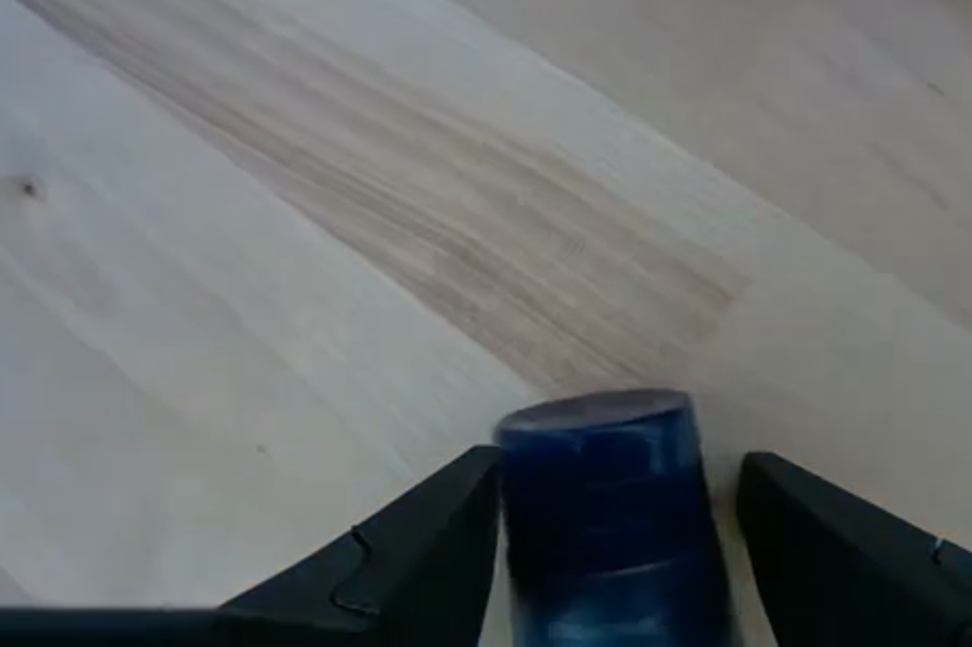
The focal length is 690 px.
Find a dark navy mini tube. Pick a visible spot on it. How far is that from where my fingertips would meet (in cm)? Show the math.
Where the fingertips would meet: pixel (621, 477), depth ≈ 11.0 cm
Dark navy mini tube: pixel (605, 554), depth ≈ 8.8 cm
Forward = object depth − fingertip depth = 8.8 − 11.0 = -2.2 cm
Right of the fingertips ≈ -0.4 cm
Down from the fingertips ≈ 0.6 cm
Total distance = √(forward² + right² + down²) = √((-2.2)² + (-0.4)² + 0.6²) = 2.3 cm
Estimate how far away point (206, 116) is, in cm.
11.7
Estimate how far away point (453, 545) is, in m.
0.08
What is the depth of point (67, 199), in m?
0.12
